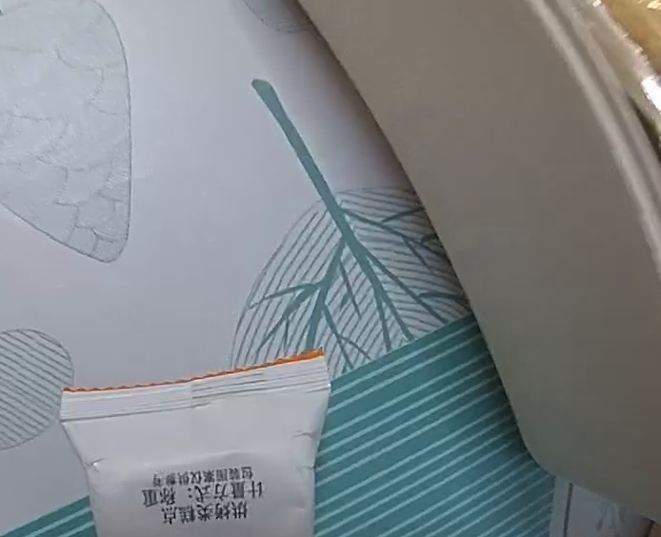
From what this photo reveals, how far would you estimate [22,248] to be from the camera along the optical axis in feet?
0.381

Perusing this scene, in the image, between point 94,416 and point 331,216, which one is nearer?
point 94,416

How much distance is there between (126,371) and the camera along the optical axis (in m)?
0.118

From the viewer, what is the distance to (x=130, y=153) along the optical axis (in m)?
0.127

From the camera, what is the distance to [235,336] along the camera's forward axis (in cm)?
12.7

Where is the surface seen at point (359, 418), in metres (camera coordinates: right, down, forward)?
(0.007, 0.034, 0.132)

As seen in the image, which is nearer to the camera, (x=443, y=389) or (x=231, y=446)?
(x=231, y=446)

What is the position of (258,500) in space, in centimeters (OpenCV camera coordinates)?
(-1.2, 4.2, 9.9)

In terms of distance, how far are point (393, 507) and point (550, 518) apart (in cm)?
5.1

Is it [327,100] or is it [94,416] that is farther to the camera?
[327,100]

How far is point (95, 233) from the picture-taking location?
12.2 centimetres

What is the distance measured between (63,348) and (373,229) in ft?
0.251

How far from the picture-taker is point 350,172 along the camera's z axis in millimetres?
142

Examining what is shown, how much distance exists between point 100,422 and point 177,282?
1.50 inches

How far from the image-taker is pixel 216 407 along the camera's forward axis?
10.2cm

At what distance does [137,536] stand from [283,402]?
37 millimetres

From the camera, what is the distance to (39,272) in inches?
4.58

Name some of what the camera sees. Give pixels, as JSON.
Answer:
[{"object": "white storage bin", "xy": [473, 165]}]
